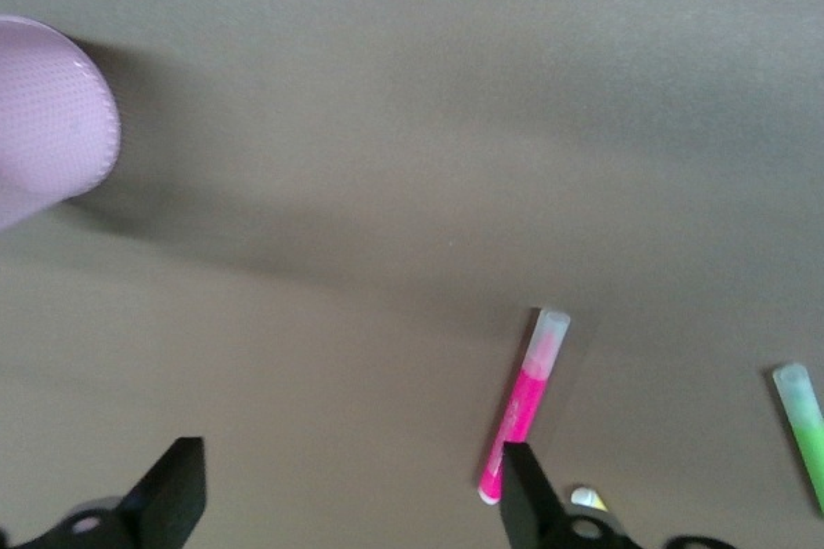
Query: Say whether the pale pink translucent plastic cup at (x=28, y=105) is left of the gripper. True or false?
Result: True
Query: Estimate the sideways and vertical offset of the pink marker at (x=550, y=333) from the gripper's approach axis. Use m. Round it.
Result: 0.09 meters right, then 0.02 meters up
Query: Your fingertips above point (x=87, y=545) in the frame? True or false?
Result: True
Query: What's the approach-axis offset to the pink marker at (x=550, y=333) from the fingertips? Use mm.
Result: 110 millimeters
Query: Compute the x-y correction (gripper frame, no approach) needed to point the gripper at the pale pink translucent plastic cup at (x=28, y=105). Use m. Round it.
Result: 0.12 meters left, then 0.12 meters up
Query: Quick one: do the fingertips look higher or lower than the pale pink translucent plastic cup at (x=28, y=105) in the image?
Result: Lower
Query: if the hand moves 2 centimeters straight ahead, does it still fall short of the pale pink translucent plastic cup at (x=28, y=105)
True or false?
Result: True
